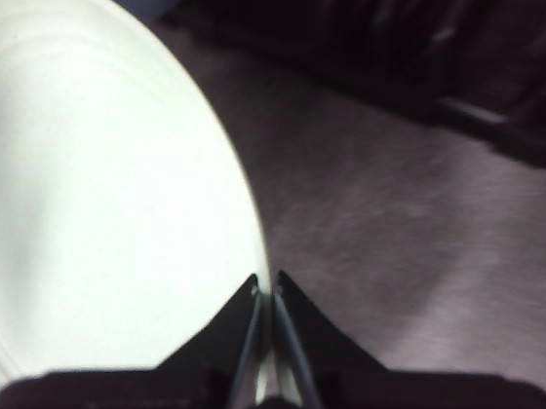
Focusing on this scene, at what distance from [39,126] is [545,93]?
0.202 metres

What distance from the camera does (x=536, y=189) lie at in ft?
0.647

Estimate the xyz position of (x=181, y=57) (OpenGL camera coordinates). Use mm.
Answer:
(-60, 97, -290)

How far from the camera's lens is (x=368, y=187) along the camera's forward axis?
0.228 m

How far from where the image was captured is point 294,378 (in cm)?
8.9

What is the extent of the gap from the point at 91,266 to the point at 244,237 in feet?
0.247

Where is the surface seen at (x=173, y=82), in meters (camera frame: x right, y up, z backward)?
(-0.030, 0.037, -0.132)

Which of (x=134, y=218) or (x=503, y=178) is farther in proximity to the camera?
(x=503, y=178)

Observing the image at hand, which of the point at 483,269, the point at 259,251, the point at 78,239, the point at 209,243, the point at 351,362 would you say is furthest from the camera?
the point at 483,269

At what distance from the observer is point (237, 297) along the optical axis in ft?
0.365

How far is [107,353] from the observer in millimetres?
177

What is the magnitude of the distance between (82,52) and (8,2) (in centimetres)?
2.7

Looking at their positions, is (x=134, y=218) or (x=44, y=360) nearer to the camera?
(x=134, y=218)

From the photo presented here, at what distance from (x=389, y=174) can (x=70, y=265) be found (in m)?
0.154

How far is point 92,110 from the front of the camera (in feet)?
0.519

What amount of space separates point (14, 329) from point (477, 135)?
0.742 feet

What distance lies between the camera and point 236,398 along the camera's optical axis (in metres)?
0.080

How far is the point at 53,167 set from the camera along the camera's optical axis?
0.575 ft

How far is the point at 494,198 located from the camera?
203 mm

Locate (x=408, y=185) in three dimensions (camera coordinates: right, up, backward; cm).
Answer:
(6.7, 0.9, -22.0)

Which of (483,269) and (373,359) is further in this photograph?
(483,269)

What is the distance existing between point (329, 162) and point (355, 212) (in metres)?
0.032

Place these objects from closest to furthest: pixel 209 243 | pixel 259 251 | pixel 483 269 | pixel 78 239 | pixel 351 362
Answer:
pixel 351 362, pixel 259 251, pixel 209 243, pixel 78 239, pixel 483 269
